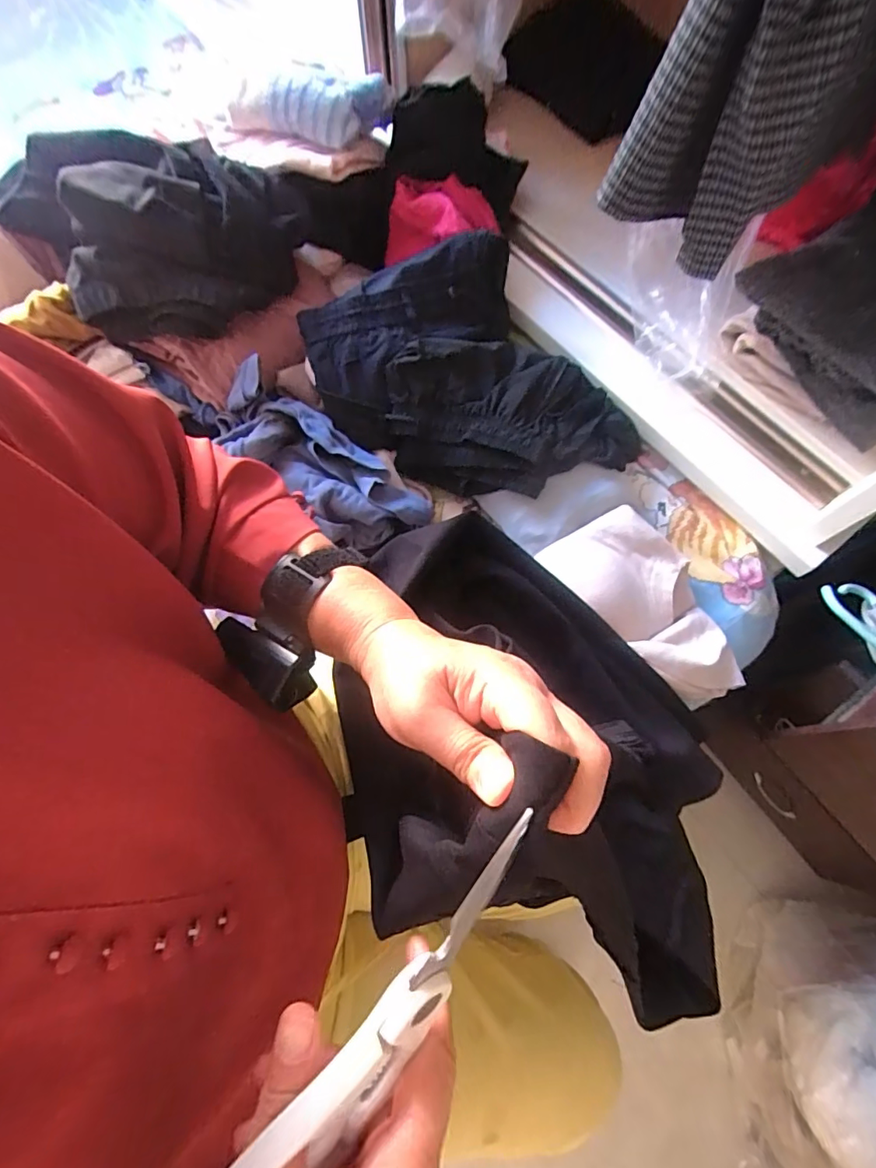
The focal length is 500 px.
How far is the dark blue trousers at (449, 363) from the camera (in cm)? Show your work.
Endpoints: (379, 271), (534, 496)
True size ~ 34.4 cm
Size in pixels = sqrt((534 - 379)**2 + (496 - 271)**2) = 273 px
Distance = focal length * true size / size in pixels = 500 * 34.4 / 273 = 63.0 cm
